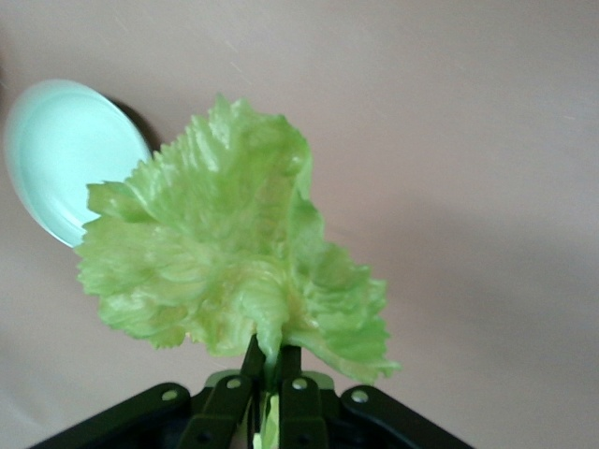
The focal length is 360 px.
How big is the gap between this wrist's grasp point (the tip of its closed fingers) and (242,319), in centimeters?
2.3

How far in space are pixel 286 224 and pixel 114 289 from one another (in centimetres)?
9.1

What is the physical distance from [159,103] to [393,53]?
10.02 inches

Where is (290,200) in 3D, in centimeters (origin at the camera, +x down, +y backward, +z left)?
(-1.1, -15.7, 0.5)

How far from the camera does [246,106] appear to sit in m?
0.159

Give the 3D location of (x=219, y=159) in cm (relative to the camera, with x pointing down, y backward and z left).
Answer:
(-2.9, -15.7, 3.6)

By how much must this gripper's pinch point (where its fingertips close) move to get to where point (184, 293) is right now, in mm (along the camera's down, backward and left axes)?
(-28, -6, 44)

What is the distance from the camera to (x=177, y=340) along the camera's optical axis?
0.172 meters

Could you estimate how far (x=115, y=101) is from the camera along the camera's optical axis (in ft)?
1.364

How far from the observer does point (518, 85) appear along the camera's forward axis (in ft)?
1.034

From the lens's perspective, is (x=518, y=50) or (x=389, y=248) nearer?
(x=518, y=50)

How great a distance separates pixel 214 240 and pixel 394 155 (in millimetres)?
246

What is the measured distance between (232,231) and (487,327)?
33.5 cm

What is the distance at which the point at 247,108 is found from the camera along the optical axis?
159 millimetres

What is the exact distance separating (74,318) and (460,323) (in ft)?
1.740

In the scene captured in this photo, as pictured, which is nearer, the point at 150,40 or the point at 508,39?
the point at 508,39

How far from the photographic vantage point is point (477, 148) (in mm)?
338

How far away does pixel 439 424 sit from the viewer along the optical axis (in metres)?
0.432

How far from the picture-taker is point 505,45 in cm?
30.9

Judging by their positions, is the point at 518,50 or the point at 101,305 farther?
the point at 518,50

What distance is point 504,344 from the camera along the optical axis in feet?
1.260

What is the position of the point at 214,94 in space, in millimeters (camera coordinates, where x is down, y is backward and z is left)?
(-140, -384, 92)

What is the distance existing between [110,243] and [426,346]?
35.1cm

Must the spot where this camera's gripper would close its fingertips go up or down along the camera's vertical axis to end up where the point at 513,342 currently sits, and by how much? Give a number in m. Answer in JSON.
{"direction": "down", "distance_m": 0.064}

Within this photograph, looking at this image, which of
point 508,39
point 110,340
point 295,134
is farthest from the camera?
point 110,340

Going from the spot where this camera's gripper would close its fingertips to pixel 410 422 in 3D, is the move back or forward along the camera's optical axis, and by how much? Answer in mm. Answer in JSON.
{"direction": "back", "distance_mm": 66}

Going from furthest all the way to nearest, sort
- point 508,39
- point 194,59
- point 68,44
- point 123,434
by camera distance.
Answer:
point 68,44 > point 194,59 > point 508,39 > point 123,434
